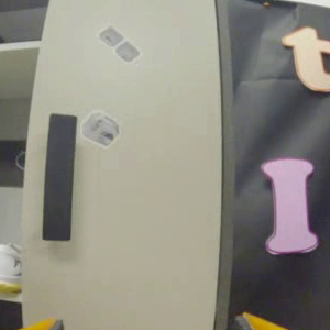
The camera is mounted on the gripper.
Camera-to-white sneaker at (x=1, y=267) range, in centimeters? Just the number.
42.7
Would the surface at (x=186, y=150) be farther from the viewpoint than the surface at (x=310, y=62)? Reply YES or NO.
NO
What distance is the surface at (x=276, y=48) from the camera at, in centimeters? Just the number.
106.2
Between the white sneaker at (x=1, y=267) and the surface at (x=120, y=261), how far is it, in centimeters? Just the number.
17.2
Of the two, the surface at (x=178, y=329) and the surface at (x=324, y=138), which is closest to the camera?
surface at (x=178, y=329)
